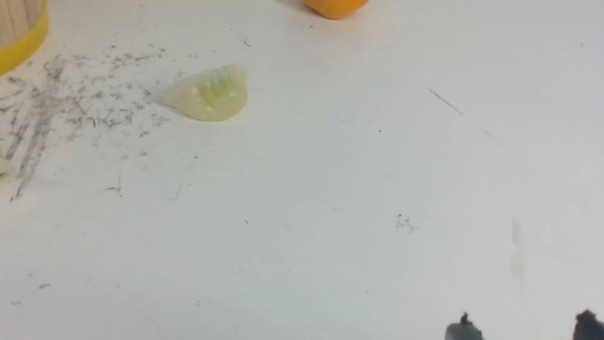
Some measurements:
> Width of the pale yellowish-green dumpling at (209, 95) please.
30 millimeters
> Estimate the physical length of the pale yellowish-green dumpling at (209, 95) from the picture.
48 millimeters
